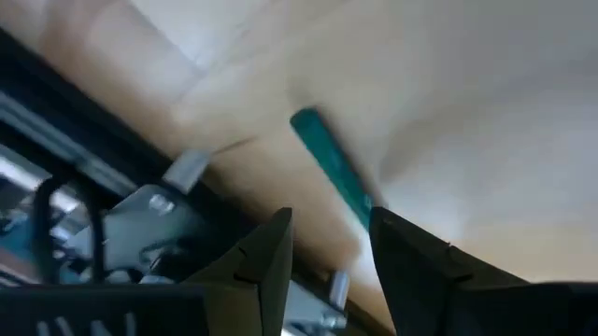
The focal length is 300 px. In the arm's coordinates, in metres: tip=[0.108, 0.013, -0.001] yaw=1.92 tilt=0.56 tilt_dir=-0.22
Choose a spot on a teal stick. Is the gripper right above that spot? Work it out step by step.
Teal stick: at (327, 168)
Going straight down, the gripper lands at: (336, 202)
Offset right in the picture: about -0.004 m
Offset up in the picture: about 0.022 m
Picture right, in the arm's axes = (cos(yaw), sin(yaw)) = (cos(1.92), sin(1.92)) = (-0.342, 0.940)
Picture up, in the arm's axes = (-sin(yaw), cos(yaw)) = (-0.940, -0.342)
Move = offset right * picture right + offset up * picture up = -0.004 * (-0.342, 0.940) + 0.022 * (-0.940, -0.342) = (-0.019, -0.011) m
Target = tip + move = (0.108, 0.013) + (-0.019, -0.011) = (0.089, 0.002) m
Length of the move = sqrt((-0.019)^2 + (-0.011)^2) = 0.022 m
Lined up (within 0.02 m)? 0.022 >= 0.02, so no
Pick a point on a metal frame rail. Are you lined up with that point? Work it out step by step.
Metal frame rail: at (141, 215)
Going straight down, the gripper lands at: (336, 202)
Offset right in the picture: about -0.082 m
Offset up in the picture: about -0.017 m
Picture right, in the arm's axes = (cos(yaw), sin(yaw)) = (cos(1.92), sin(1.92)) = (-0.342, 0.940)
Picture up, in the arm's axes = (-sin(yaw), cos(yaw)) = (-0.940, -0.342)
Move = offset right * picture right + offset up * picture up = -0.082 * (-0.342, 0.940) + (-0.017) * (-0.940, -0.342) = (0.044, -0.071) m
Target = tip + move = (0.108, 0.013) + (0.044, -0.071) = (0.152, -0.058) m
Length of the move = sqrt(0.044^2 + (-0.071)^2) = 0.084 m
Lined up (within 0.02 m)? 0.084 >= 0.02, so no
